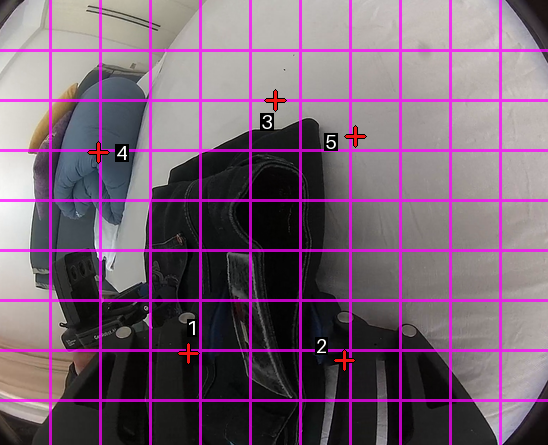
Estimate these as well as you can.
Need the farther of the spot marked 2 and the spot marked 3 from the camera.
spot marked 3
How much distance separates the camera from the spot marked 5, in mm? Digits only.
114
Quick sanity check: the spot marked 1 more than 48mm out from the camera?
Yes.
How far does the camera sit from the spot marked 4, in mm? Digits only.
680
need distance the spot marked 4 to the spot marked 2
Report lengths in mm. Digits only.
1040
